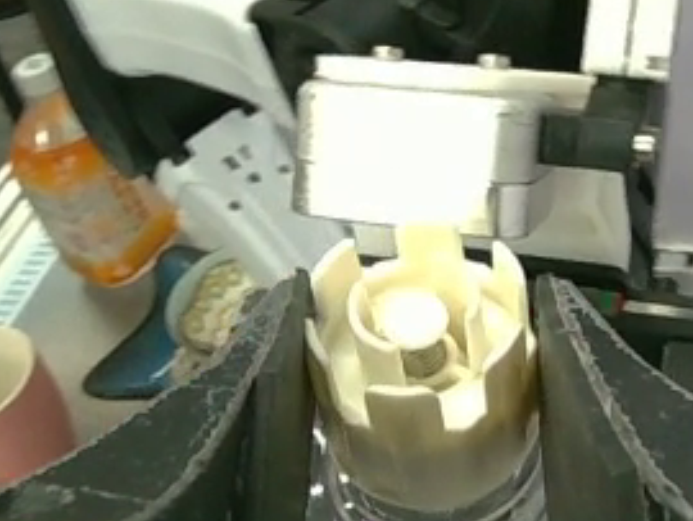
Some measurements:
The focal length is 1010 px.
If the cap at (422, 337) rolls and bumps the bottle at (106, 222), does the bottle at (106, 222) get pushed right or left as the camera sees it?

left

Suppose someone mistakenly exchanged the positions of the bottle at (106, 222) and the cap at (422, 337). Would the cap at (422, 337) end up on the right or left of the bottle at (106, 222) from this camera's view?

left

Suppose a person claims the bottle at (106, 222) is farther from the lens than the cap at (422, 337). Is that person right or wrong?

right

